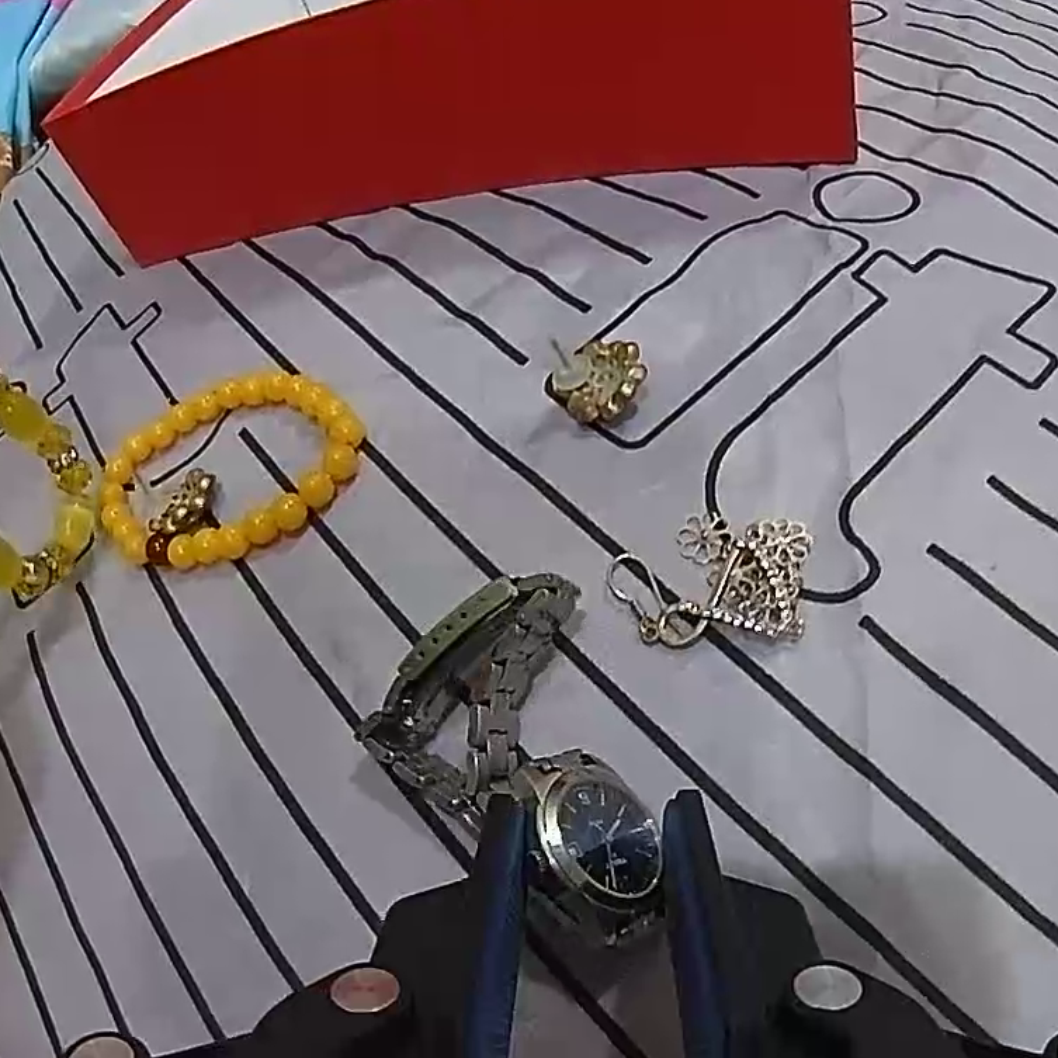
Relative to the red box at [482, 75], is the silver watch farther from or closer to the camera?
closer

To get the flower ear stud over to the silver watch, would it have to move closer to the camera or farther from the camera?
closer

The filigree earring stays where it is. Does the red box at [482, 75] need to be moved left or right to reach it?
right

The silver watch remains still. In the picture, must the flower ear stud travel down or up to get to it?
down

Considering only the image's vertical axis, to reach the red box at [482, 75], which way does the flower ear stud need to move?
up

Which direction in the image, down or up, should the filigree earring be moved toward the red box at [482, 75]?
up

